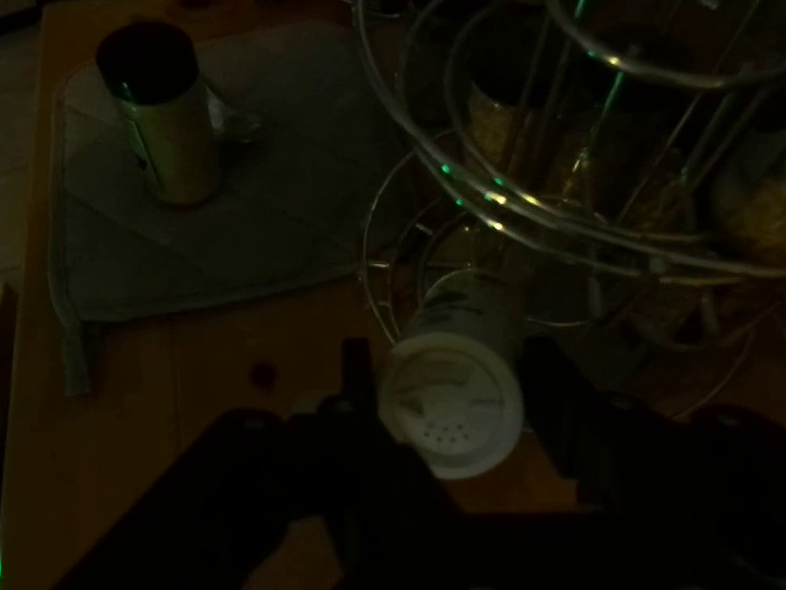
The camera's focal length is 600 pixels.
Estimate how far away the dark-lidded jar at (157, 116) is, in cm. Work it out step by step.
True size ≈ 4.3 cm
Endpoints: (125, 130), (206, 96)
Size in pixels = √((206 - 125)² + (130 - 96)²) = 88 px
Depth = focal length · true size / size in pixels = 600 · 4.3 / 88 = 29.3 cm
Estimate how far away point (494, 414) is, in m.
0.154
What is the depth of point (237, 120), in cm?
36.3
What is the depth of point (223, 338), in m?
0.306
